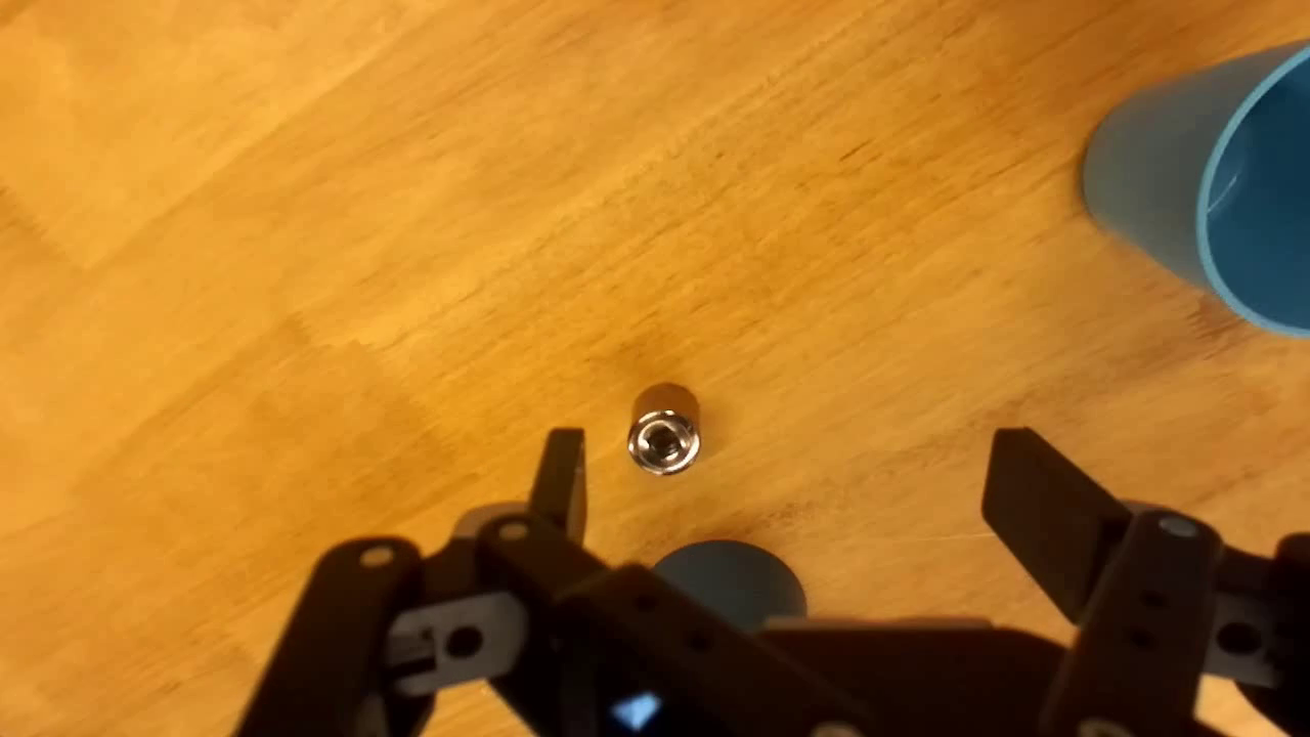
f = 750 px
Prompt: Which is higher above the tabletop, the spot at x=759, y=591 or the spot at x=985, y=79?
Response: spot at x=759, y=591

